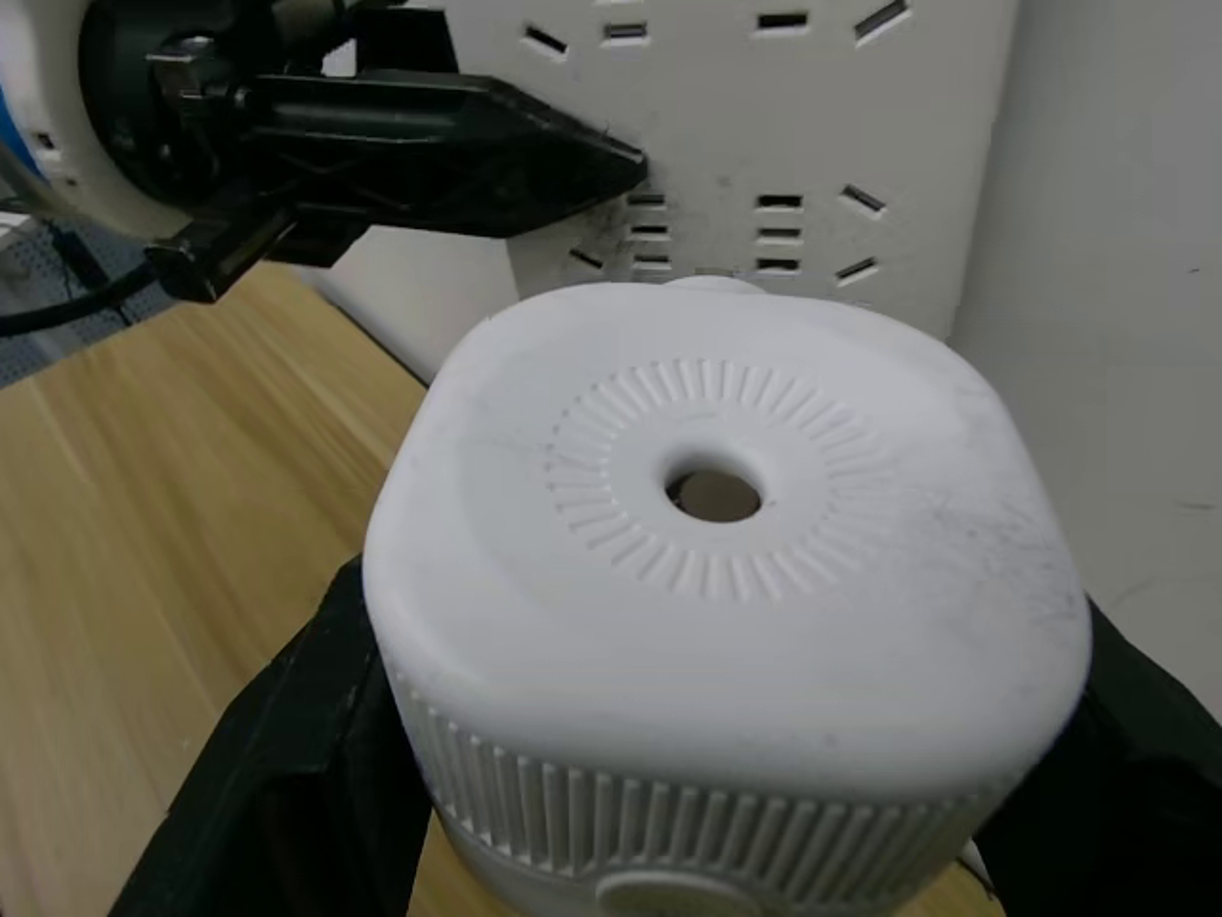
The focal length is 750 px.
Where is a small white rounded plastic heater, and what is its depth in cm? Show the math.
Position in the image: (728, 610)
Opposite edges: (367, 598), (1081, 598)
Span in the image = 1081 - 367 = 714 px
True span: about 5.9 cm
Distance from the camera = focal length * true span / span in the image = 750 * 5.9 / 714 = 6.2 cm
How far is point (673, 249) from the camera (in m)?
0.150
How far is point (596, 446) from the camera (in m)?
0.068
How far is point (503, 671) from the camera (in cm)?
5.4
